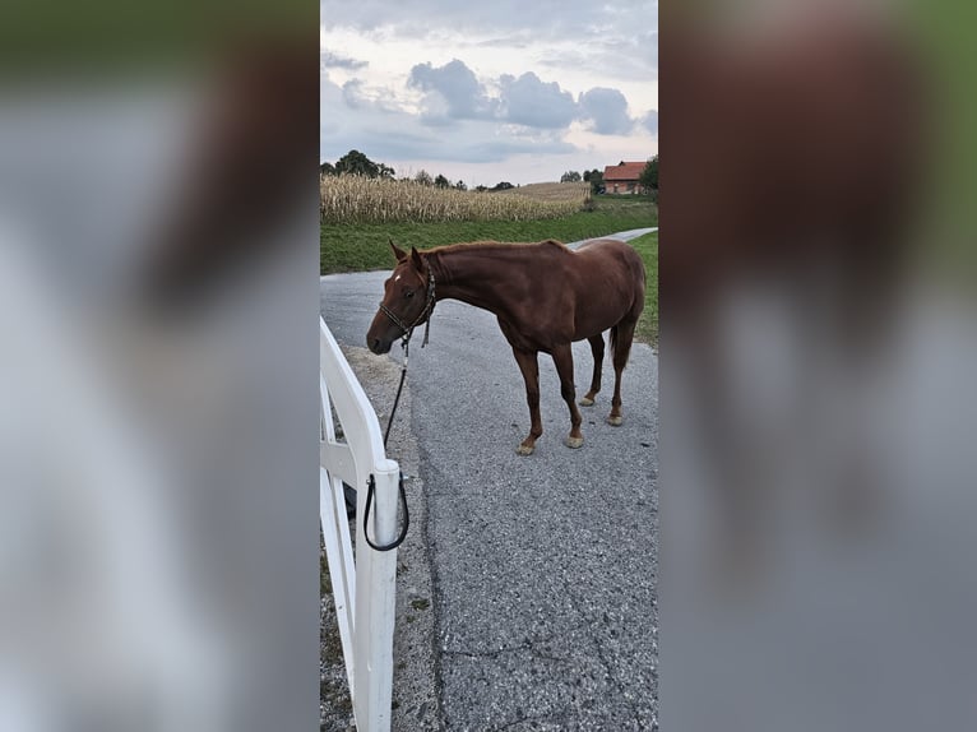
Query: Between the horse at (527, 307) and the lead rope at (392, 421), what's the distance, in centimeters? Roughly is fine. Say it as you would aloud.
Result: one hundred twenty-nine centimetres
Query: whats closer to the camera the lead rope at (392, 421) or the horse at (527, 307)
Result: the lead rope
